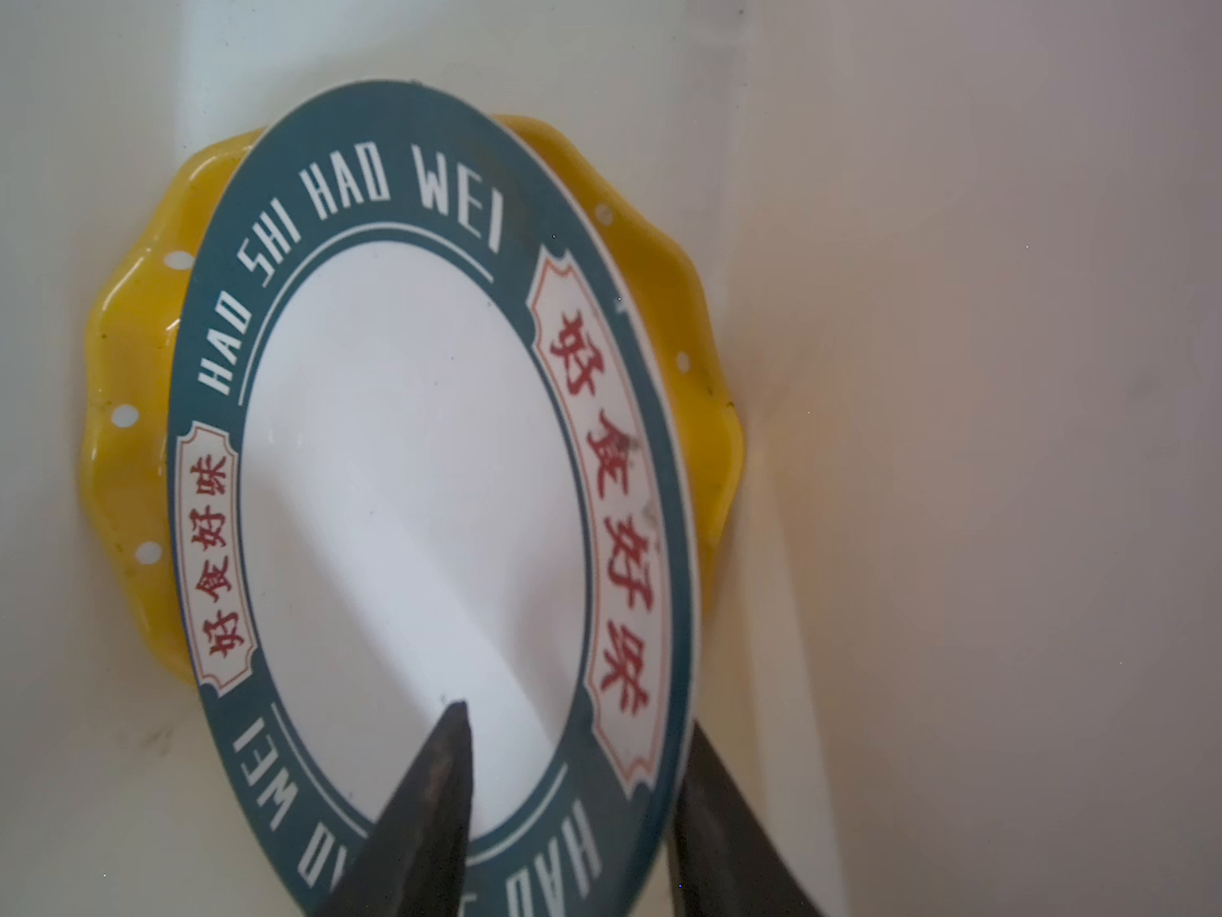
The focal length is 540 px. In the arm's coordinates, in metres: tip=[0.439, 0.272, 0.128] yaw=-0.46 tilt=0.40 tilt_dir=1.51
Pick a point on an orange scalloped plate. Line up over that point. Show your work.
Orange scalloped plate: pixel (127, 351)
Where the gripper would land: (556, 731)
Error right in the image ~ -0.149 m
Error up in the image ~ 0.064 m
Image right, in the arm's axes = (cos(yaw), sin(yaw)) = (cos(-0.46), sin(-0.46)) = (0.896, -0.444)
Image up, in the arm's axes = (-sin(yaw), cos(yaw)) = (0.444, 0.896)
Move = error right * image right + error up * image up = -0.149 * (0.896, -0.444) + 0.064 * (0.444, 0.896) = (-0.105, 0.123) m
Target = tip + move = (0.439, 0.272) + (-0.105, 0.123) = (0.334, 0.395) m
Length of the move = sqrt((-0.105)**2 + 0.123**2) = 0.162 m
Lined up to begin with (within 0.02 m)? 0.162 >= 0.02, so no
